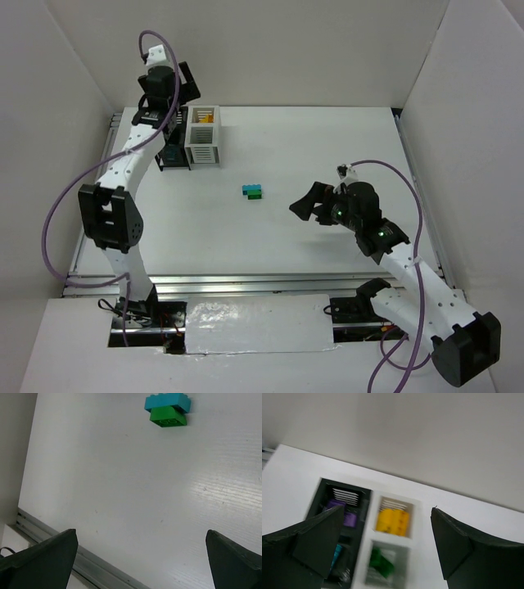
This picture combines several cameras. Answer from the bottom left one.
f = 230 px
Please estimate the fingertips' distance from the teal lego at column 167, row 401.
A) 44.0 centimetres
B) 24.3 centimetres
B
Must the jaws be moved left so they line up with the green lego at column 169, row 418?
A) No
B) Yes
A
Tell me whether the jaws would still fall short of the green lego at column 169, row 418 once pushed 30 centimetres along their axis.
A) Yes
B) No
B
